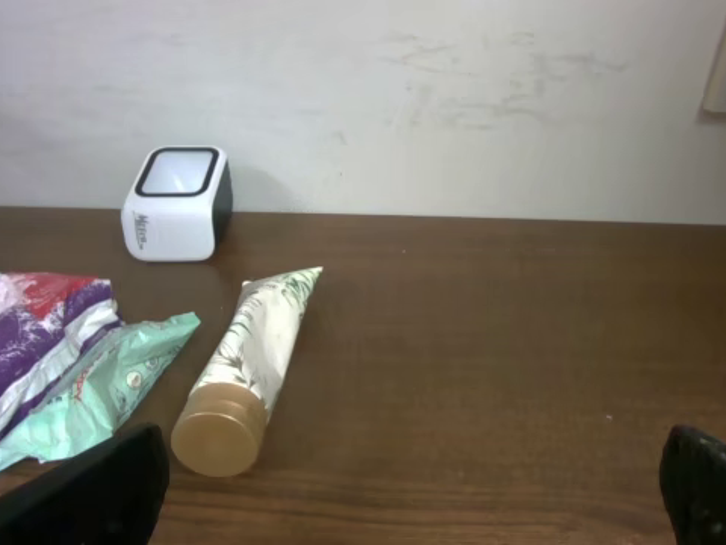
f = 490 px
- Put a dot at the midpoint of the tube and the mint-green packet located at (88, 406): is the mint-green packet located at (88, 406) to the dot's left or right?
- left
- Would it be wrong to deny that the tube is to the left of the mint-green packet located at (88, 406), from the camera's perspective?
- no
